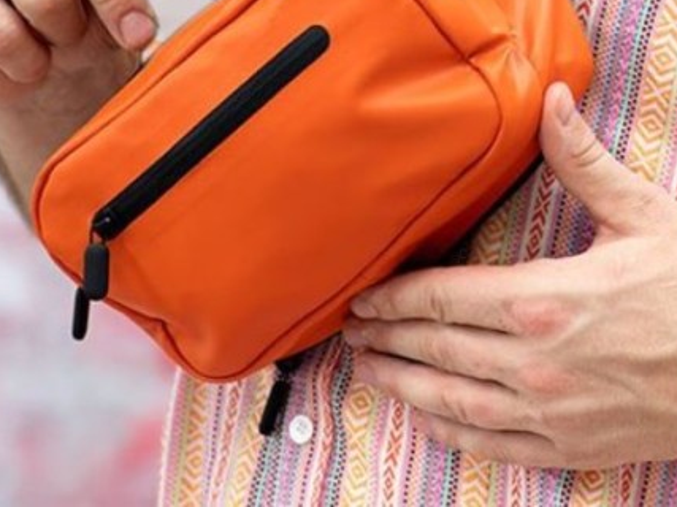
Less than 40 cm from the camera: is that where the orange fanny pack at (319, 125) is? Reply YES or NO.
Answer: NO.
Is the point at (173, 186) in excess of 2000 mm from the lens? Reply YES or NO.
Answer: NO.
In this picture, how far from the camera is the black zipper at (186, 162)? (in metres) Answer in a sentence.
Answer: The black zipper at (186, 162) has a depth from the camera of 0.956 m.
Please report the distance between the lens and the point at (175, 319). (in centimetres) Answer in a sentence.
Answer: The point at (175, 319) has a depth from the camera of 98.8 cm.
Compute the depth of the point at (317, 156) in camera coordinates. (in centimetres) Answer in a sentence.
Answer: Looking through the camera, the point at (317, 156) is about 95.1 cm away.
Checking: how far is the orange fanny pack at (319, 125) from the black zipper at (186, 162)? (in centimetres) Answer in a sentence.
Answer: A string stretched from the orange fanny pack at (319, 125) to the black zipper at (186, 162) would measure 5.3 cm.
